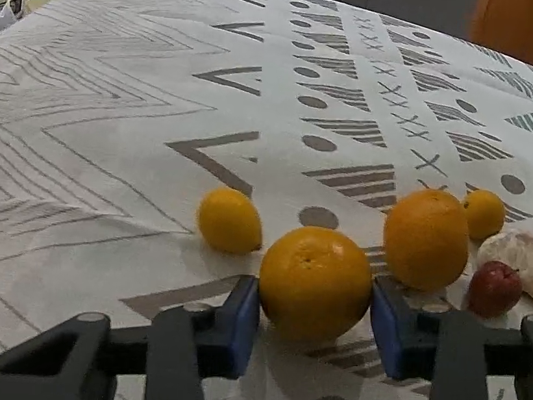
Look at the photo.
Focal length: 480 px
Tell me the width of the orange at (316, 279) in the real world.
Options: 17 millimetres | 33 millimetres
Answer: 33 millimetres
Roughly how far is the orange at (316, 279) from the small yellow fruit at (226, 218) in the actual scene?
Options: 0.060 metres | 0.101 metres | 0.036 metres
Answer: 0.060 metres
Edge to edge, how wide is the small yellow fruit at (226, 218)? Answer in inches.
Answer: 0.9 inches
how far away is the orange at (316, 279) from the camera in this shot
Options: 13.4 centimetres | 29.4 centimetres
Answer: 13.4 centimetres
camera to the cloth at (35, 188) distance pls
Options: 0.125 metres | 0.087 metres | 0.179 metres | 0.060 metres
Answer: 0.179 metres
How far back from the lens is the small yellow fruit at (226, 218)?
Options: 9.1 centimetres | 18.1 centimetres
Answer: 18.1 centimetres
